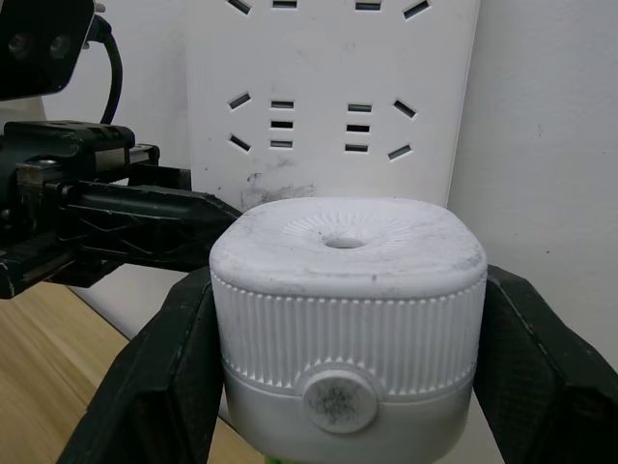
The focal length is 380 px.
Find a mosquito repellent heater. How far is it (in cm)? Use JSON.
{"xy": [347, 289], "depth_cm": 6.1}
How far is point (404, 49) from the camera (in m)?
0.101
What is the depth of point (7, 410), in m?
0.324
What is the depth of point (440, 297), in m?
0.063
